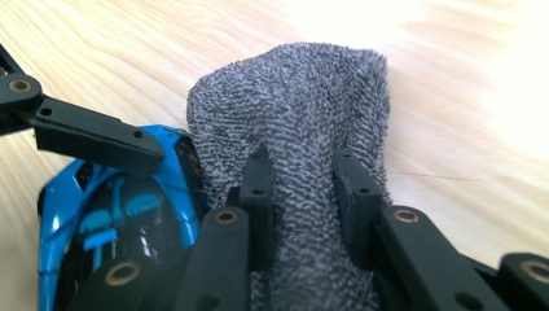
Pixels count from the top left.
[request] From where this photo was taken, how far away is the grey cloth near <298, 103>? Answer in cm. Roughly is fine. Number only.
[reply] 9
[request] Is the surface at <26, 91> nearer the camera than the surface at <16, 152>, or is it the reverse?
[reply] surface at <26, 91>
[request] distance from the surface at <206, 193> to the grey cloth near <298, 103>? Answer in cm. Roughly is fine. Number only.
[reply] 5
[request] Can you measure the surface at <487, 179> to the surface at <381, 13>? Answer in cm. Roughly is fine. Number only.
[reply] 12
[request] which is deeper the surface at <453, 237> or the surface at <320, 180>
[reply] surface at <453, 237>
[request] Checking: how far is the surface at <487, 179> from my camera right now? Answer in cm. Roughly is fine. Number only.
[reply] 12
